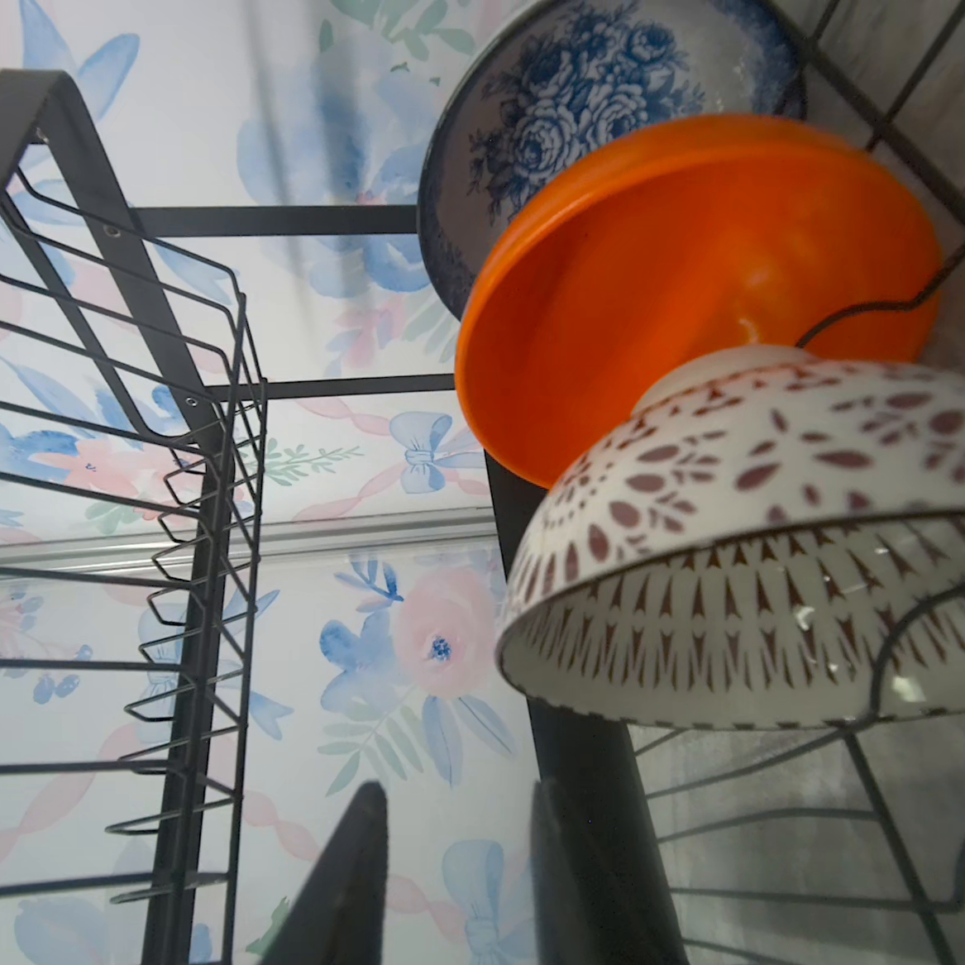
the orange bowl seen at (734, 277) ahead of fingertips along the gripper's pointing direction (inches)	4
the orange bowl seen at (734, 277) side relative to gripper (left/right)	right
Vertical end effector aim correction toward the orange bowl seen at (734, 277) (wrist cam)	up
